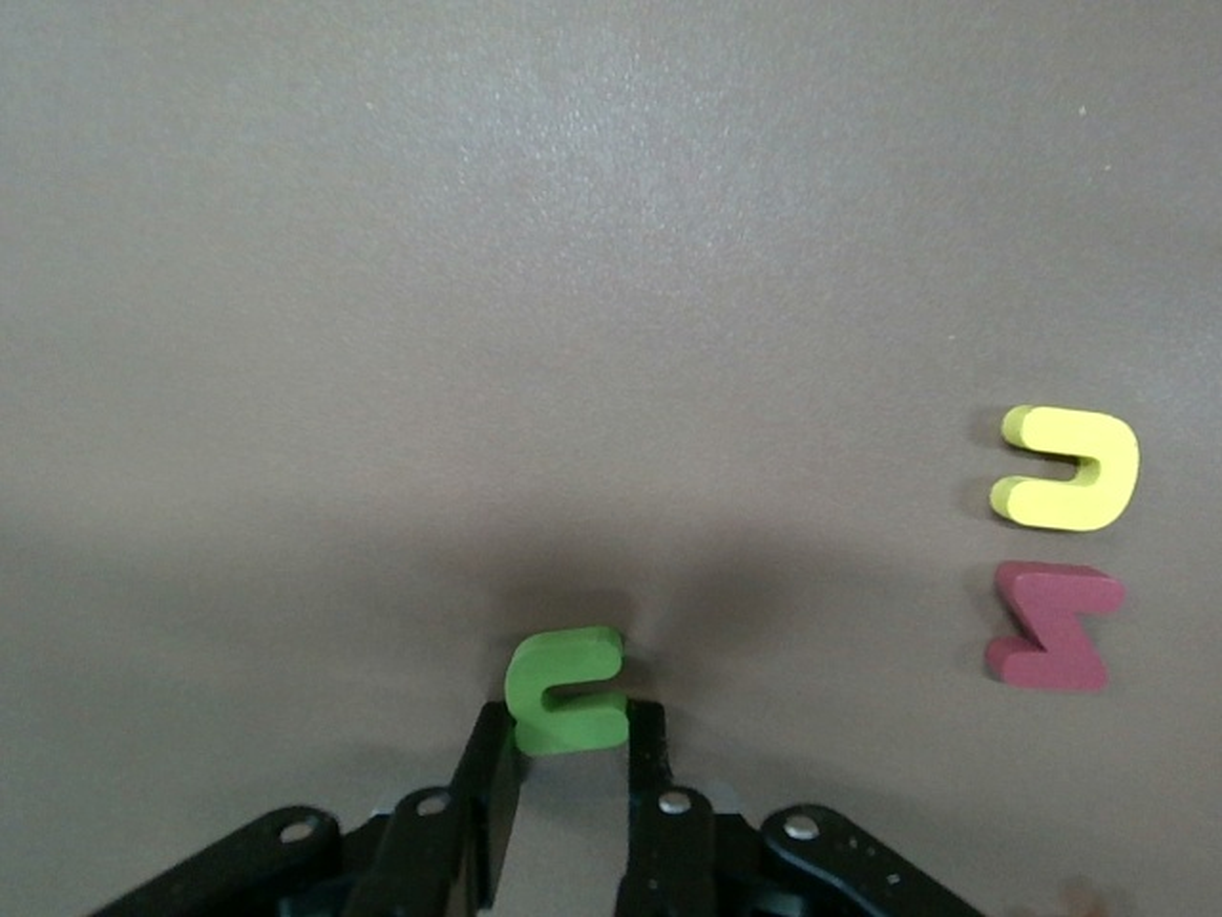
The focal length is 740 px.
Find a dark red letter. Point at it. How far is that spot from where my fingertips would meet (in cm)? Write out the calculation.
Where the fingertips would meet: pixel (570, 746), depth: about 16.4 cm
Dark red letter: pixel (1049, 627), depth: about 14.5 cm
Ahead = object depth - fingertip depth = 14.5 - 16.4 = -1.9 cm
Right of the fingertips: about 9.6 cm
Down from the fingertips: about -3.0 cm
Straight-line distance = sqrt(ahead^2 + right^2 + down^2) = sqrt((-1.9)^2 + 9.6^2 + (-3.0)^2) = 10.2 cm
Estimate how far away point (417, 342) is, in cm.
14.5
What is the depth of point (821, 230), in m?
0.141
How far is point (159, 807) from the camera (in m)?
0.159
